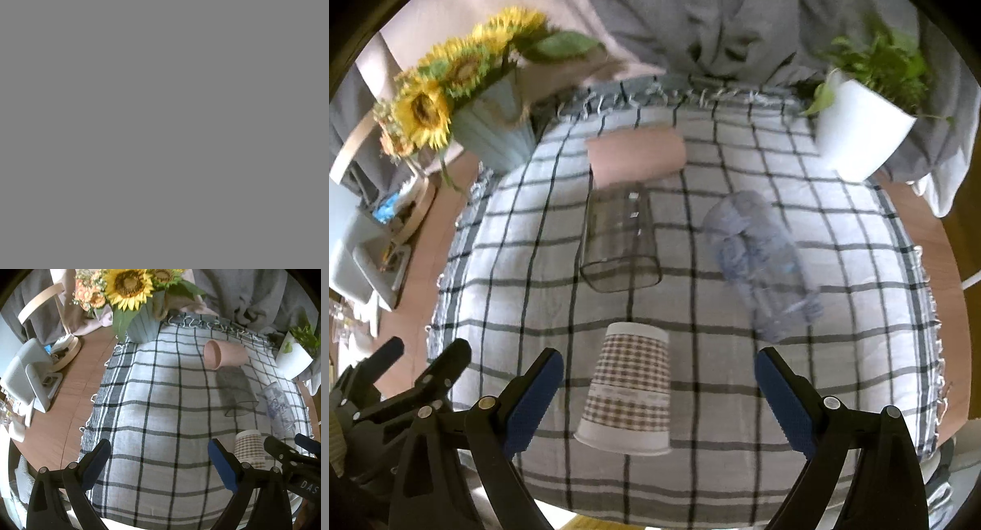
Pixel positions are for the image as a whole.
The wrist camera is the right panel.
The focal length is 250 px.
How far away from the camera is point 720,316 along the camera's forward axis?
223 millimetres

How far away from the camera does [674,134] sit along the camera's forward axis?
24.6cm

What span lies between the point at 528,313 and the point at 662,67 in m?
0.468

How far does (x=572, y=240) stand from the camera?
0.270m

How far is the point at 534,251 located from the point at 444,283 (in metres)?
0.177

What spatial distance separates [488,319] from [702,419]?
25.6cm

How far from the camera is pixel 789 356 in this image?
0.202 m

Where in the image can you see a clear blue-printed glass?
(763, 269)

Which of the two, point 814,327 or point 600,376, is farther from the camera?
point 814,327

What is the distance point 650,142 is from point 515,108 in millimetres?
220

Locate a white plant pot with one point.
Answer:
(859, 131)

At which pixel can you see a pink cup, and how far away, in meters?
(637, 157), 0.240 meters

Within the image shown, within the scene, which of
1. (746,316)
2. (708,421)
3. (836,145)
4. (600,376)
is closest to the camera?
(600,376)

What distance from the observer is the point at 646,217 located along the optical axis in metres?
0.209

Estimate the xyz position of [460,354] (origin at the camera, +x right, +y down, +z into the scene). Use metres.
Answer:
(-0.121, 0.046, 0.113)

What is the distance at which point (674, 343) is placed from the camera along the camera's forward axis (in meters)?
0.218

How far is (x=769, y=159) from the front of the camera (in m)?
0.293

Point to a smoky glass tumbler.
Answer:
(621,240)

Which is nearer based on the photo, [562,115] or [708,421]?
[708,421]

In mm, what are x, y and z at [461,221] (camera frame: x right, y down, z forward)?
(-329, -99, 316)

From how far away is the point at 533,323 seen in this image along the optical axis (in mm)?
238

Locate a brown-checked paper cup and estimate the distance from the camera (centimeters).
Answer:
(629, 388), 15.4 centimeters

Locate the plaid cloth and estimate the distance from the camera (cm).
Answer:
(859, 309), 20.6 cm
